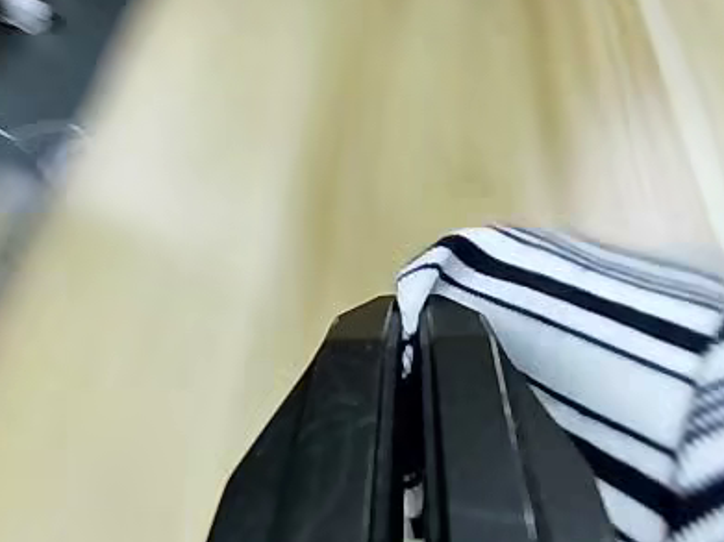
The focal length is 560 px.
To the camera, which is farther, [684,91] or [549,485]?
[684,91]

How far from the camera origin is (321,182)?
0.214m

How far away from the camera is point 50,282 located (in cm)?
21.9

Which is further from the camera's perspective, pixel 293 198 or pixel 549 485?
pixel 293 198

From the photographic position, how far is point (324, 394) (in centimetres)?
7.0

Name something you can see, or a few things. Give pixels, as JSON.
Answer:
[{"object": "T-shirt", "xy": [571, 356]}]

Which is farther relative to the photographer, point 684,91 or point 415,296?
point 684,91

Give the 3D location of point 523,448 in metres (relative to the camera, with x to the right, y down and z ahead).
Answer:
(0.018, 0.020, 0.061)

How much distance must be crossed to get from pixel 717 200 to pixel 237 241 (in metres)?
0.157

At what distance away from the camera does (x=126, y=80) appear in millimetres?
289

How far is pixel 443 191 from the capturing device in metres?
0.192

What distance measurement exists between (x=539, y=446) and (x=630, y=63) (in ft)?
0.625

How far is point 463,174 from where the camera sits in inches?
7.66

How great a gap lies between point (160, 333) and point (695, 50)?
0.214 metres

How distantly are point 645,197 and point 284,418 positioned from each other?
14.0 cm

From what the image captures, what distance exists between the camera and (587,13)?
22.6cm

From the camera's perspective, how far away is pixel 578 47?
8.53 inches

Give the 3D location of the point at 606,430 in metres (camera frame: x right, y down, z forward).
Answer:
(0.043, 0.028, 0.096)
